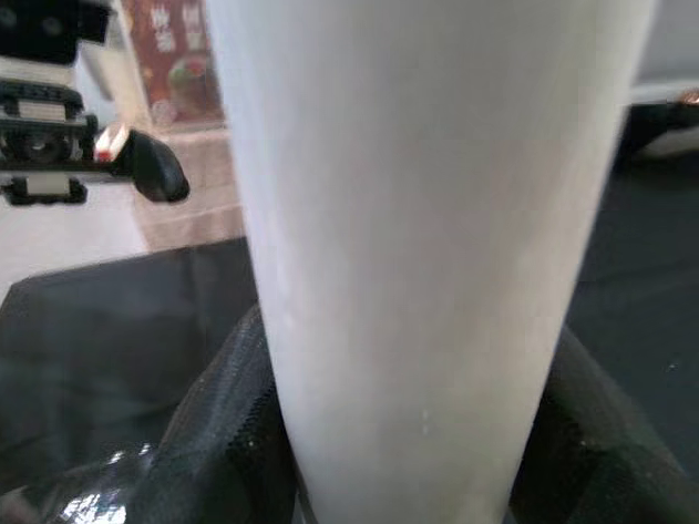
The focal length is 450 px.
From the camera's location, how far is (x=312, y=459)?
2.44 inches

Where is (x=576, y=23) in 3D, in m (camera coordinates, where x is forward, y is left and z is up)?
(0.041, -0.021, 0.022)

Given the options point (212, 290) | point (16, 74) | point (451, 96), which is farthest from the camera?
point (212, 290)

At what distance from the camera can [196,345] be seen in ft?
0.980

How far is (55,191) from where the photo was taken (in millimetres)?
247

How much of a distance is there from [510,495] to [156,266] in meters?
0.367

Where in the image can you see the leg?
[437,253]

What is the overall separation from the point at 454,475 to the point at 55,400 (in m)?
0.283

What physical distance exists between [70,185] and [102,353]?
0.372ft

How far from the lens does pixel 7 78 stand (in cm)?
22.0

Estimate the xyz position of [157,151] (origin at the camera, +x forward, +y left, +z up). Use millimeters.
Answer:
(258, 110, 64)

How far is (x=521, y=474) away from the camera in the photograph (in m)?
0.067

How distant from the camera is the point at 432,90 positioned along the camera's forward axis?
1.69 inches

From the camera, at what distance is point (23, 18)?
0.218 m

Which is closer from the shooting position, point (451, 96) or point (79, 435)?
point (451, 96)

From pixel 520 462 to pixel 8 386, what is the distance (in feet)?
1.047

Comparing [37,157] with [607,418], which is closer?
[607,418]

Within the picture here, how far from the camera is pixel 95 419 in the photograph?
250mm
